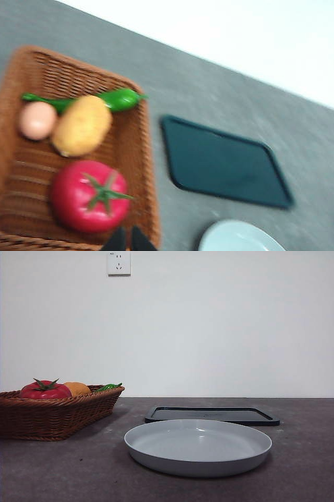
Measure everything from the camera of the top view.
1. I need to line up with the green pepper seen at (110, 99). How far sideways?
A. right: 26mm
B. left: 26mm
B
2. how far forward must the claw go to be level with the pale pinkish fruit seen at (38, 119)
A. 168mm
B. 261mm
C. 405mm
B
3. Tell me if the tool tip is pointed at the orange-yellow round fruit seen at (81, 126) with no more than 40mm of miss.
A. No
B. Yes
A
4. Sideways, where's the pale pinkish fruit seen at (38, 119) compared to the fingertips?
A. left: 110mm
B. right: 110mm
A
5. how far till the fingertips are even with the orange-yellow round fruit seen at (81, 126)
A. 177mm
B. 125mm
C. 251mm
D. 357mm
C
